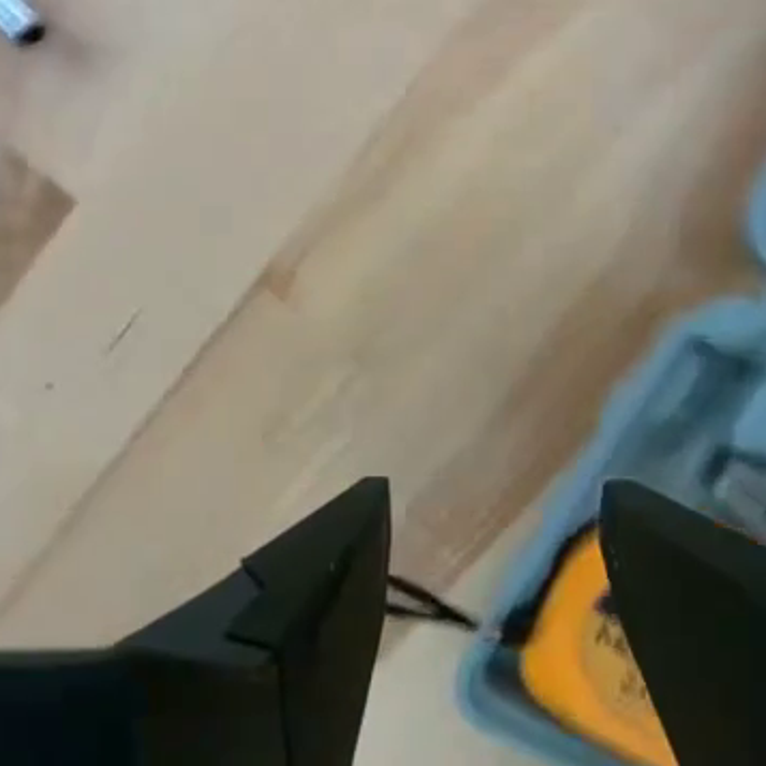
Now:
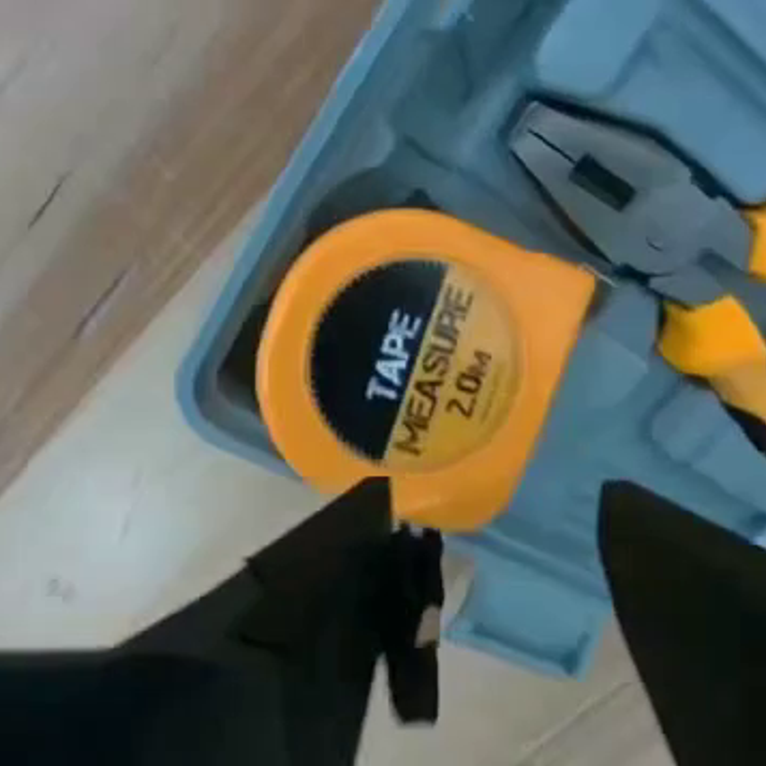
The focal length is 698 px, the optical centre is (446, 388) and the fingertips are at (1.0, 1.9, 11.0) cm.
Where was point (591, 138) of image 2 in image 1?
out of view
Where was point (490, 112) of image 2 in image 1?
[693, 460]
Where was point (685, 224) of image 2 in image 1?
out of view
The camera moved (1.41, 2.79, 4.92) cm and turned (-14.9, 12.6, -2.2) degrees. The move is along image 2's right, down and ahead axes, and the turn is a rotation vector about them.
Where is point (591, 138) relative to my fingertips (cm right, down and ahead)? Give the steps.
Same point in image 1: out of view, so can't triangulate
Depth by eye: about 13.4 cm
Right of the camera = (x - centre x) * depth / focal length = (591 - 446) * 13.4 / 698 = 2.8 cm
Down from the camera = (y - centre y) * depth / focal length = (138 - 388) * 13.4 / 698 = -4.8 cm
From the fingertips = (right, down, depth) - fingertips = (2.8, -4.8, 13.4) - (1.0, 1.9, 11.0) = (1.8, -6.7, 2.4) cm
If I closed now, would that point be between the fingertips? no
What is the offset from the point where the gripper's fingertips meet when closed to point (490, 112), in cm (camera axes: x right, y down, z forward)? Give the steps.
Same point in image 1: (693, 460)
Lens distortion: small
Without the rotation = (693, 460) rotated by (14.9, -12.6, 2.2) degrees = (531, 284)
Disparity in y = 284 - 112 = 172 px
Pixels from centre = 284 - 388 = -104 px
Depth = (focal length * move down - pixels from centre * move ahead) / disparity = (698 * 2.79 - (-104) * 4.92) / 172 = (1947.42 - (-511.68)) / 172 = 2459.1 / 172 = 14.3 cm
Right of the camera = (x - centre x) * depth / focal length = (490 - 446) * 14.3 / 698 = 0.9 cm
Down from the camera = (y - centre y) * depth / focal length = (112 - 388) * 14.3 / 698 = -5.7 cm
From the fingertips = (right, down, depth) - fingertips = (0.9, -5.7, 14.3) - (1.0, 1.9, 11.0) = (-0.1, -7.6, 3.3) cm
If I closed now, would that point be between the fingertips? no
